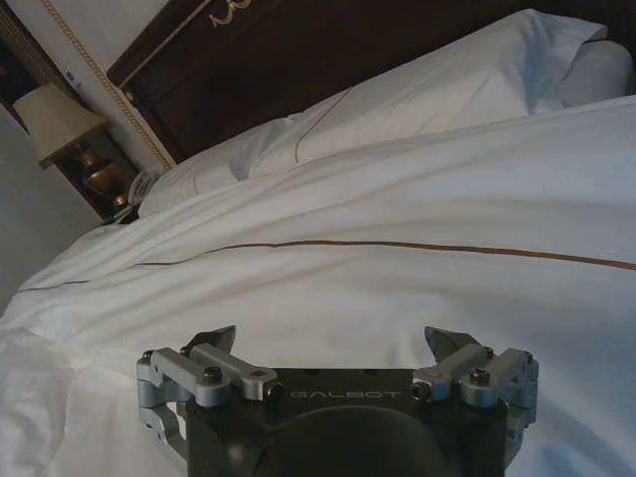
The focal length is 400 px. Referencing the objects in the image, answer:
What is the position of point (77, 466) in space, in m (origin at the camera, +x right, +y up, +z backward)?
(-0.259, -0.247, -0.423)

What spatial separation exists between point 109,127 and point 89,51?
0.425m

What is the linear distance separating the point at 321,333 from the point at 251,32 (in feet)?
4.139

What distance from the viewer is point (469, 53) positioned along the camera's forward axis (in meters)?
0.739

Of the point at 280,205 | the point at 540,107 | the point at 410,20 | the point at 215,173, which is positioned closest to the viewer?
the point at 280,205

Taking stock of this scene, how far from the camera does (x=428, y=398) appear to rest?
0.389 feet

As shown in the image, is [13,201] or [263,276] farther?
[13,201]

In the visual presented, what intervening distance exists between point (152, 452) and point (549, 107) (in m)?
0.694

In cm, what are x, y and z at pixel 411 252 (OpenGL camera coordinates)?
(7.5, -1.1, -32.2)

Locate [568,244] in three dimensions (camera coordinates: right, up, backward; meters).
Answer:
(0.166, -0.004, -0.266)

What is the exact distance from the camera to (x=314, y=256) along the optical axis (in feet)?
1.228

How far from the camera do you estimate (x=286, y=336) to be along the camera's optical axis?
0.331 metres

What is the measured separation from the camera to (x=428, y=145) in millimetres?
404

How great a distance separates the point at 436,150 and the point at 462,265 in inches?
5.68

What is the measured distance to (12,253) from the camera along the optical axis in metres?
2.905

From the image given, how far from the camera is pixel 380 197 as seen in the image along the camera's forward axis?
1.291ft

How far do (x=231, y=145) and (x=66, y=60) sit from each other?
1319mm

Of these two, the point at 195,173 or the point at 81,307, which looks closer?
the point at 81,307

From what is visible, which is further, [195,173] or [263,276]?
[195,173]

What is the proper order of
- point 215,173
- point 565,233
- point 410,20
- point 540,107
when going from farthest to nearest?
point 215,173
point 410,20
point 540,107
point 565,233

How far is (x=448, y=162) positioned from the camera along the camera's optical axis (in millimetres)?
379

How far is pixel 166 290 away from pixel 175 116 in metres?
1.517

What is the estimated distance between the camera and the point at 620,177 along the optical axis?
0.928 ft
